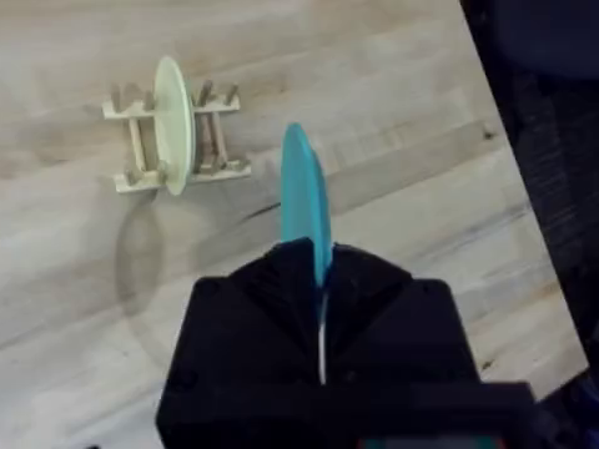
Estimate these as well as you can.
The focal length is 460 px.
distance pixel (444,175) to the cream plate located at (171,122) - 13.1 inches
distance pixel (333,18) to pixel (34,44) - 12.1 inches
distance pixel (286,69) to pixel (172,210) - 7.7 inches
distance pixel (54,131) to pixel (172,18) - 6.3 inches
nearest to cam (pixel (333,18)|the cream plate located at (171,122)) - the cream plate located at (171,122)
camera range to pixel (172,210) - 17.6 inches
pixel (172,18)/pixel (444,175) closer to camera - pixel (172,18)
